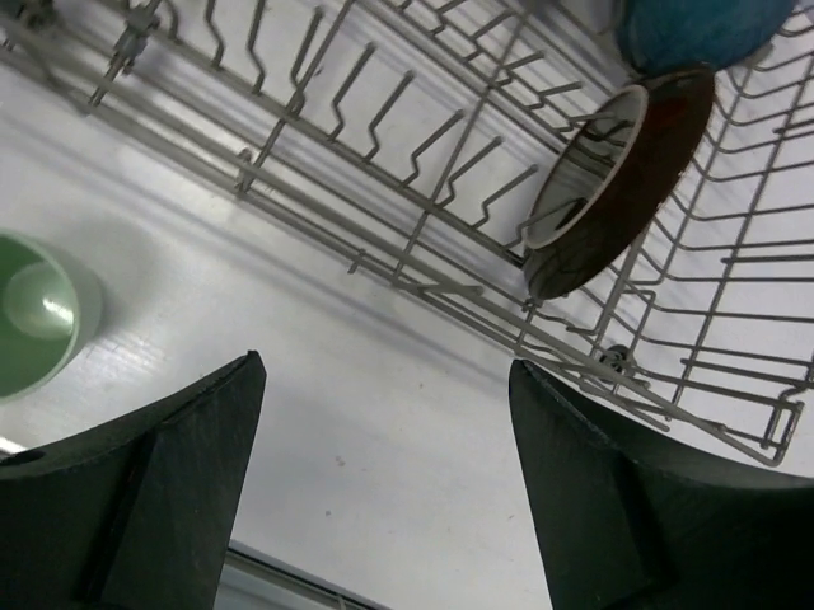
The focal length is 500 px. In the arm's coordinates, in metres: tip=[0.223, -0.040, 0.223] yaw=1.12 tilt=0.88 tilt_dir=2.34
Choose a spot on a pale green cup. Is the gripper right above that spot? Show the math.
Pale green cup: pixel (31, 318)
Spot straight below the gripper: (281, 313)
Gap right in the image ≈ -0.149 m
Gap up in the image ≈ -0.001 m
Image right, in the arm's axes = (cos(yaw), sin(yaw)) = (cos(1.12), sin(1.12)) = (0.436, 0.900)
Image up, in the arm's axes = (-sin(yaw), cos(yaw)) = (-0.900, 0.436)
Move = gap right · image right + gap up · image up = -0.149 · (0.436, 0.900) + (-0.001) · (-0.900, 0.436) = (-0.064, -0.135) m
Target = tip + move = (0.223, -0.040) + (-0.064, -0.135) = (0.159, -0.175) m
Length of the move = √((-0.064)² + (-0.135)²) = 0.149 m
Lined up (within 0.02 m)? 0.149 ≥ 0.02, so no
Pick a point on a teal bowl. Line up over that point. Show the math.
Teal bowl: pixel (701, 29)
Spot straight below the gripper: (281, 313)
Gap right in the image ≈ 0.260 m
Gap up in the image ≈ 0.193 m
Image right, in the arm's axes = (cos(yaw), sin(yaw)) = (cos(1.12), sin(1.12)) = (0.436, 0.900)
Image up, in the arm's axes = (-sin(yaw), cos(yaw)) = (-0.900, 0.436)
Move = gap right · image right + gap up · image up = 0.260 · (0.436, 0.900) + 0.193 · (-0.900, 0.436) = (-0.060, 0.318) m
Target = tip + move = (0.223, -0.040) + (-0.060, 0.318) = (0.163, 0.278) m
Length of the move = √((-0.060)² + 0.318²) = 0.324 m
Lined up before moving (within 0.02 m)? 0.324 ≥ 0.02, so no
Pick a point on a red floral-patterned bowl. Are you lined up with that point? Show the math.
Red floral-patterned bowl: pixel (617, 177)
Spot straight below the gripper: (281, 313)
Gap right in the image ≈ 0.144 m
Gap up in the image ≈ 0.077 m
Image right, in the arm's axes = (cos(yaw), sin(yaw)) = (cos(1.12), sin(1.12)) = (0.436, 0.900)
Image up, in the arm's axes = (-sin(yaw), cos(yaw)) = (-0.900, 0.436)
Move = gap right · image right + gap up · image up = 0.144 · (0.436, 0.900) + 0.077 · (-0.900, 0.436) = (-0.007, 0.163) m
Target = tip + move = (0.223, -0.040) + (-0.007, 0.163) = (0.216, 0.123) m
Length of the move = √((-0.007)² + 0.163²) = 0.163 m
Lined up (within 0.02 m)? 0.163 ≥ 0.02, so no
